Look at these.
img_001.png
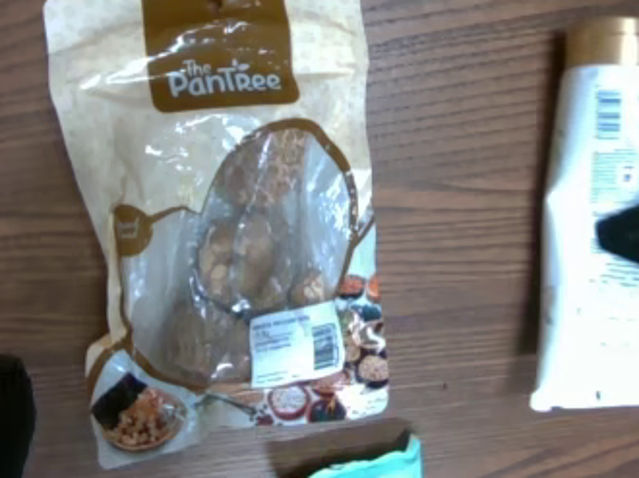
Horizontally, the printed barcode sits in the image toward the right.
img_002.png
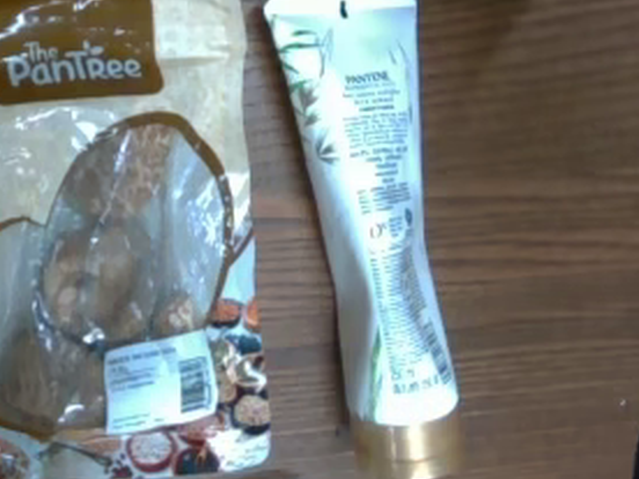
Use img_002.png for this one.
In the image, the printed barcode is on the left.
